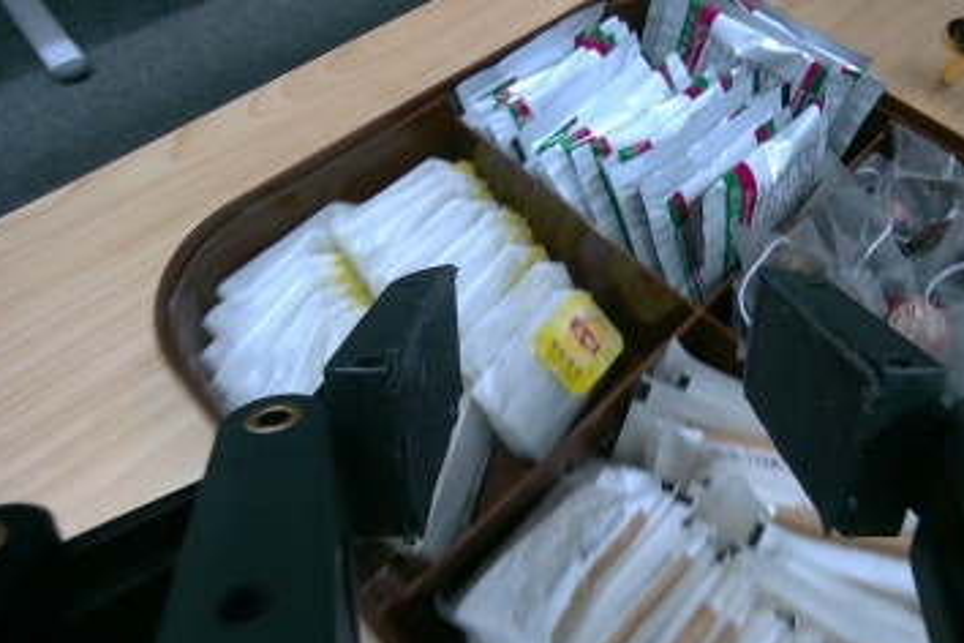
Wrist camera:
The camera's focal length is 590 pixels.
If the fingers spread to 6 cm, is the yellow tag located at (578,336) too wide for them?
(A) Yes
(B) No
=> B
The white tea bag packet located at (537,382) stays put; if you carried the brown compartment box located at (352,170) there, would you move it right or left across the image?
(A) left
(B) right
=> B
Left or right: which way does the brown compartment box located at (352,170) travel to reach the yellow tag in this shot?
(A) right
(B) left
=> A
The white tea bag packet wider than 1.5 cm?
(A) No
(B) Yes
=> B
To land on the brown compartment box located at (352,170), should the yellow tag move up or down on screen?
(A) up
(B) down
=> A
